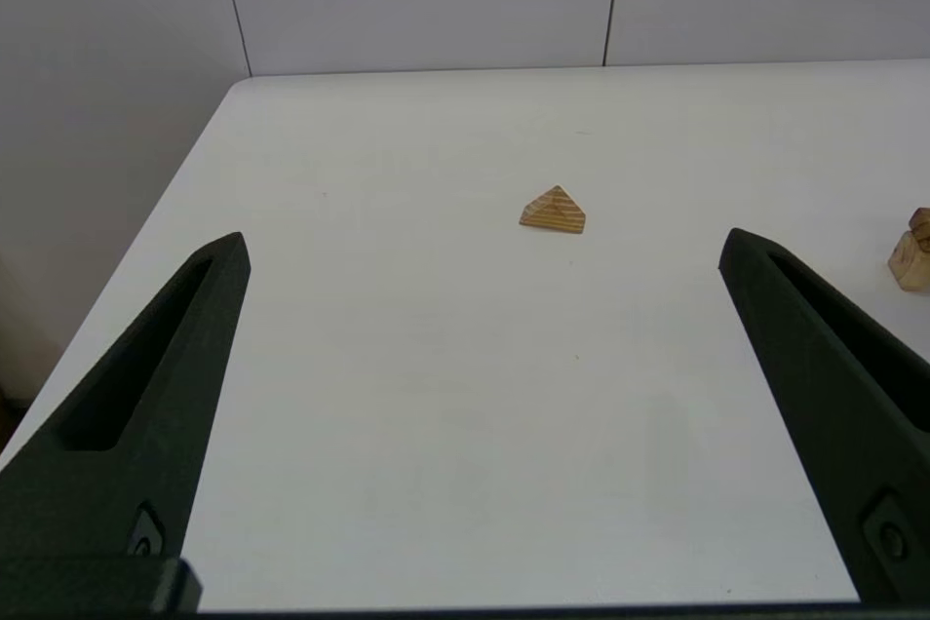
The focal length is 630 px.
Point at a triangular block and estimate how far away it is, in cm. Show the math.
Position in the image: (555, 212)
Edge pixels: (528, 203), (584, 212)
Apparent size = √((584 − 528)² + (212 − 203)²) = 57 px
Physical size ≈ 4.3 cm
Depth = focal length × physical size / apparent size = 630 × 4.3 / 57 = 47.5 cm
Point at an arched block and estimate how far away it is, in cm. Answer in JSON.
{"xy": [922, 268], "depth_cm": 40.3}
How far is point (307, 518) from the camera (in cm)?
30.7
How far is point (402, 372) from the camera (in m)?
0.38
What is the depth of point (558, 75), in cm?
68.5
